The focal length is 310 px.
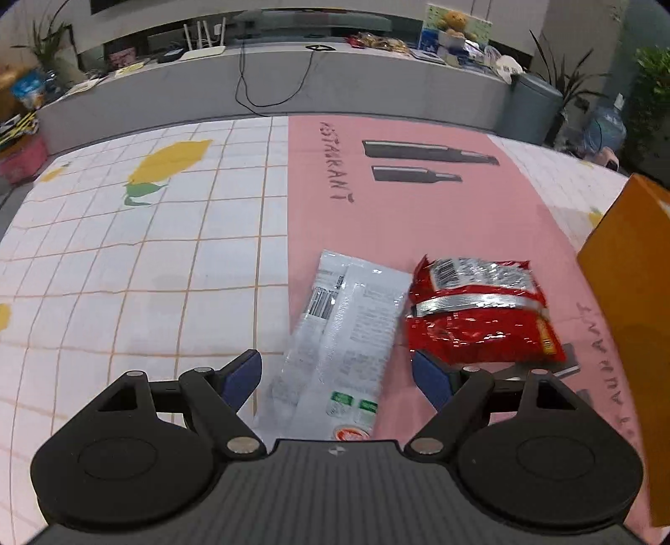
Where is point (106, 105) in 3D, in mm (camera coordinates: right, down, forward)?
(-1045, -803, 964)

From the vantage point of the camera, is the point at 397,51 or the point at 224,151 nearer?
the point at 224,151

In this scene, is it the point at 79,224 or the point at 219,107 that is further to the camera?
the point at 219,107

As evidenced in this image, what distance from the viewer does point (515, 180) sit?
0.319 metres

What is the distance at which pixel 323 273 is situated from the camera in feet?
0.660

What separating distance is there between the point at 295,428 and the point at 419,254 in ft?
0.497

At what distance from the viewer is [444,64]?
1107mm

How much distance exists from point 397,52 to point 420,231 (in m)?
1.351

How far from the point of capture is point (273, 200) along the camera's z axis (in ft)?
0.835

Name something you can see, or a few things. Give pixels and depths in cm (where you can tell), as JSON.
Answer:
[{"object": "orange box wall", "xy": [628, 302]}, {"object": "white snack packet", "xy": [348, 331], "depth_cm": 17.4}, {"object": "red snack bag", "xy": [478, 310], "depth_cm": 17.3}]

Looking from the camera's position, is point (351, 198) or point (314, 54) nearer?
point (351, 198)

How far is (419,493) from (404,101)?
1494 millimetres

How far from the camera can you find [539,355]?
0.173m

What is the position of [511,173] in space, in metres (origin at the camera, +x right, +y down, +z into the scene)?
(0.215, -0.134, 0.327)

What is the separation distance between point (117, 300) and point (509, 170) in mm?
429

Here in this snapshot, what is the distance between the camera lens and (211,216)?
238 mm

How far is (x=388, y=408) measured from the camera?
0.519 feet

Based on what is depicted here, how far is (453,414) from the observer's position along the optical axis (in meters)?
0.069
